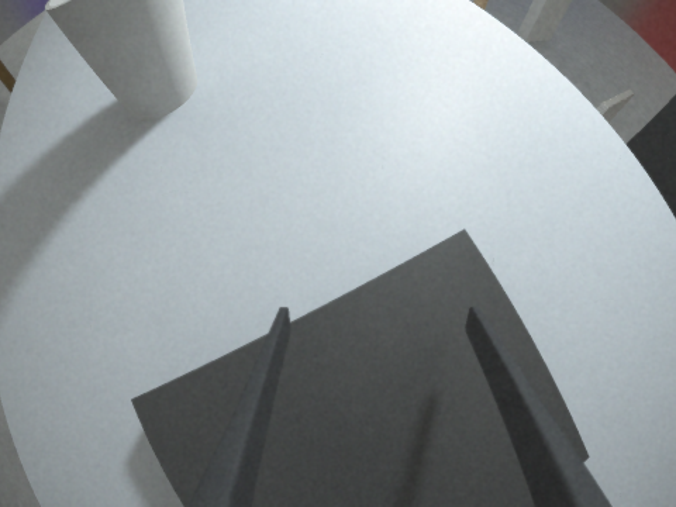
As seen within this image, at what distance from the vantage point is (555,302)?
0.151m

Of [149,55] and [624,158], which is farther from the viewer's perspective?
[624,158]

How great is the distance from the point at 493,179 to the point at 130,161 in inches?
9.19

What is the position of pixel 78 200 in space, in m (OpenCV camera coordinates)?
(-0.177, -0.035, 0.166)

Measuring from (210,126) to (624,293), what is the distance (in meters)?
0.297

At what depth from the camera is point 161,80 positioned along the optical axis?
16.1 centimetres

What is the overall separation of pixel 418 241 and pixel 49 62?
0.473 metres

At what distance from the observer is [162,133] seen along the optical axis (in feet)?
0.603

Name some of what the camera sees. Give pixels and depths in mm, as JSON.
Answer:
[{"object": "box", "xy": [372, 397], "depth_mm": 109}, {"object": "cup", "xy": [133, 49], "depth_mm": 128}]

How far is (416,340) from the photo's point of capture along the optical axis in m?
0.117

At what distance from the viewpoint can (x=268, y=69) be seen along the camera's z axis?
205 mm

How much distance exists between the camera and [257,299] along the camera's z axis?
5.86 inches

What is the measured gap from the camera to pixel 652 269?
0.159 meters

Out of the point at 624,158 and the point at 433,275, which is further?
the point at 624,158

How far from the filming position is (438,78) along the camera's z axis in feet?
0.680

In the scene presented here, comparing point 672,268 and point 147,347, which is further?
point 672,268

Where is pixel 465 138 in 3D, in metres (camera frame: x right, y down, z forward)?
(0.082, -0.074, 0.187)

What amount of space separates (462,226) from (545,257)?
56mm
